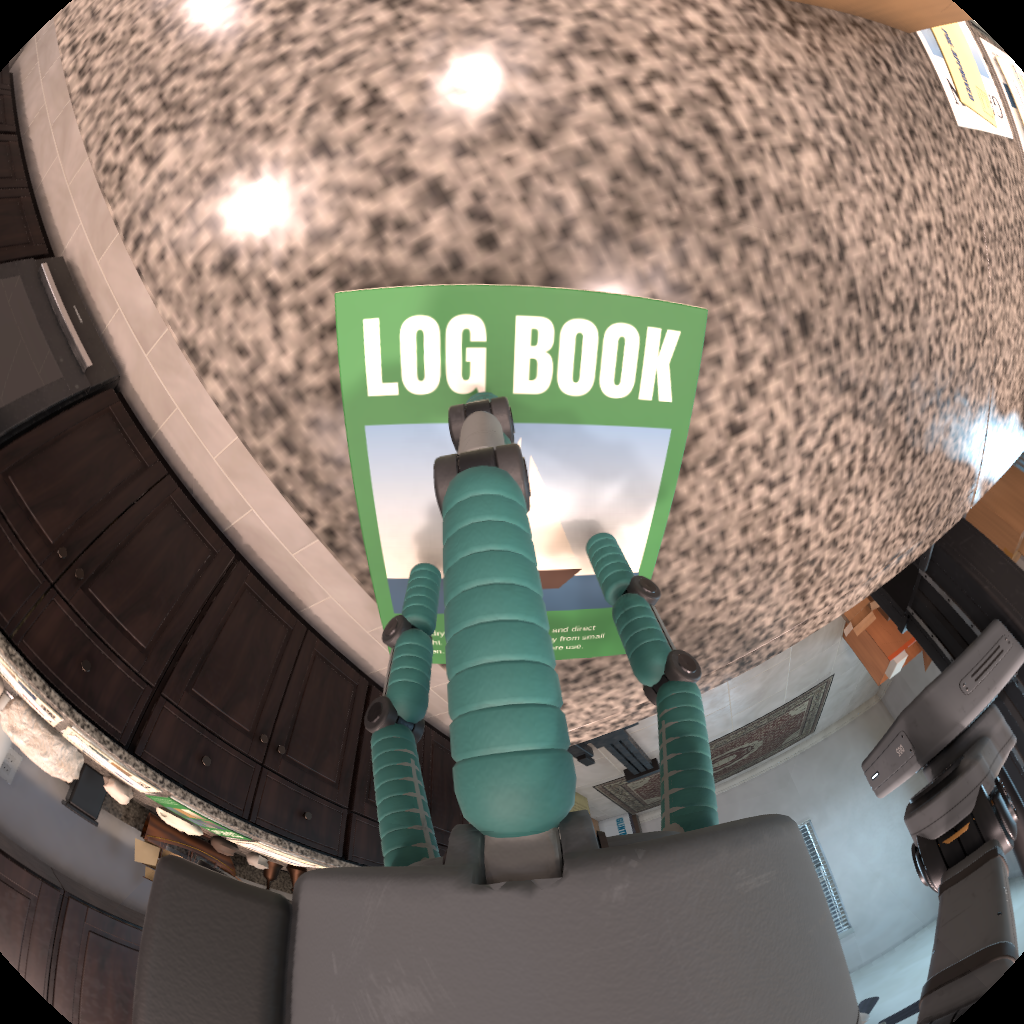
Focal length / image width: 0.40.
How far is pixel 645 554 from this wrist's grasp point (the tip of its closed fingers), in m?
0.089

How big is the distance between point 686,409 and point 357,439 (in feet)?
0.497

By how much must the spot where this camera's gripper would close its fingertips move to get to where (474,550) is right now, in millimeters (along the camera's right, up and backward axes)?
(-3, 1, 114)

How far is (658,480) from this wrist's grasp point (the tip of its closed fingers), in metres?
0.081

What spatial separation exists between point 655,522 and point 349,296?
18.2 centimetres

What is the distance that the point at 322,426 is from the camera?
190 mm

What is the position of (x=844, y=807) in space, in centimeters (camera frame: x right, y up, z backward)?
(322.5, -286.6, -223.5)

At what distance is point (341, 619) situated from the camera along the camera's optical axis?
4.881ft

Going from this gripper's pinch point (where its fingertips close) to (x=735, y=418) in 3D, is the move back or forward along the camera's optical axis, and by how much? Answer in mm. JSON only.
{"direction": "forward", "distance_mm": 29}

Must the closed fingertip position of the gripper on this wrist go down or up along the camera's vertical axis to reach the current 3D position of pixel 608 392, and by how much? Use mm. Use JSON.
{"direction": "up", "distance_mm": 59}

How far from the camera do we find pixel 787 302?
0.557 feet

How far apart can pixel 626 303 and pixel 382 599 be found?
195 mm

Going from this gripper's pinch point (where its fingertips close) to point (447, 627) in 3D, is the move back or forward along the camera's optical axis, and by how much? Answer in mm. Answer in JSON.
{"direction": "back", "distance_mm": 119}

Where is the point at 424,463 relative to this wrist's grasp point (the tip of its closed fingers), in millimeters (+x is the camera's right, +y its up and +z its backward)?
(-37, 29, -4)

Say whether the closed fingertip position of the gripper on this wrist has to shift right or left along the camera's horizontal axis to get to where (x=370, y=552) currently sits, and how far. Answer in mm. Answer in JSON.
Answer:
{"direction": "left", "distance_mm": 71}

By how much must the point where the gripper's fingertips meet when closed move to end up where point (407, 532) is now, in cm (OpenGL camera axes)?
(-4.9, -0.3, -2.2)

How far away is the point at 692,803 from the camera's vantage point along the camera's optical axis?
79mm

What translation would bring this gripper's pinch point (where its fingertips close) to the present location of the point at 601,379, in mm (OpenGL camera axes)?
(41, 64, 10)

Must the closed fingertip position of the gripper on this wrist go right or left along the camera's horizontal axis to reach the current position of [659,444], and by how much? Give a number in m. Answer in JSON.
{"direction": "right", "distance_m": 0.073}

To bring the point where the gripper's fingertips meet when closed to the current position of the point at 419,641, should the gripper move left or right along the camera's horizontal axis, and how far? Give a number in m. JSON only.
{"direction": "left", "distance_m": 0.034}
